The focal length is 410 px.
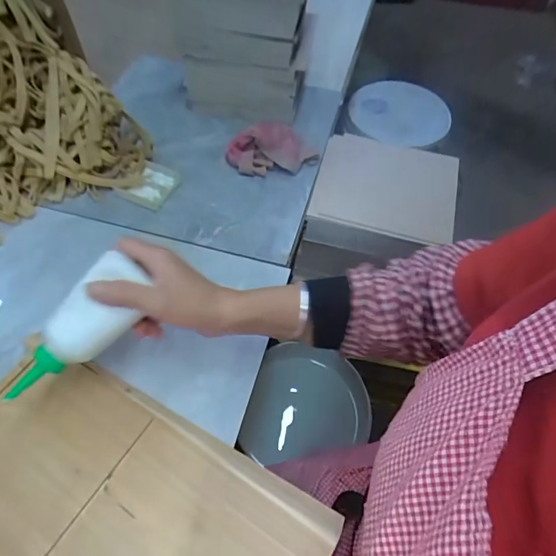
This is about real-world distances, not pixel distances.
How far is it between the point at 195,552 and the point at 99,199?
0.454 m

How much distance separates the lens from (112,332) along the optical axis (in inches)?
14.24

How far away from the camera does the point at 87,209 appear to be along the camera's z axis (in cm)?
57.1

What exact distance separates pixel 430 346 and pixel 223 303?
0.635ft

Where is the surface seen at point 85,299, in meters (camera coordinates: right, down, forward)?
(-0.163, 0.018, 0.346)

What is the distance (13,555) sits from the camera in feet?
1.124

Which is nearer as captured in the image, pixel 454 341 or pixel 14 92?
pixel 454 341

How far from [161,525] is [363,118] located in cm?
115.4

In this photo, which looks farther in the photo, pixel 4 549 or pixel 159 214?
pixel 159 214

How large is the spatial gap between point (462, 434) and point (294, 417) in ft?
3.083

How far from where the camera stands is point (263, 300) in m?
0.380

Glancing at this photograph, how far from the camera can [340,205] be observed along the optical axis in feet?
2.383

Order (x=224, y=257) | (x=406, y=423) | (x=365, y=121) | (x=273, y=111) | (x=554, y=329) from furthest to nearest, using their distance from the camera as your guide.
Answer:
(x=365, y=121), (x=273, y=111), (x=224, y=257), (x=406, y=423), (x=554, y=329)

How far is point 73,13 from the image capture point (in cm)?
110.6

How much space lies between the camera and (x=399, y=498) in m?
0.218

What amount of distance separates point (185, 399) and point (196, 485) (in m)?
0.087

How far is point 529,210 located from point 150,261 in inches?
68.58

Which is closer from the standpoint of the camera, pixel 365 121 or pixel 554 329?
pixel 554 329

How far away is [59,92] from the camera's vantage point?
1.849ft

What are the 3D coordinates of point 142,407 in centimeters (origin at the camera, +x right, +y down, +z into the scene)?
(-13.7, 13.2, 41.5)

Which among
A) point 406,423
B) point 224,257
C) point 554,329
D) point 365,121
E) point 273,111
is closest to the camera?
point 554,329

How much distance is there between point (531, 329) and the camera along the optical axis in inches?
8.37

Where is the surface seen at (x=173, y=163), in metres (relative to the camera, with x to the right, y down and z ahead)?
(-0.158, -0.173, 0.618)
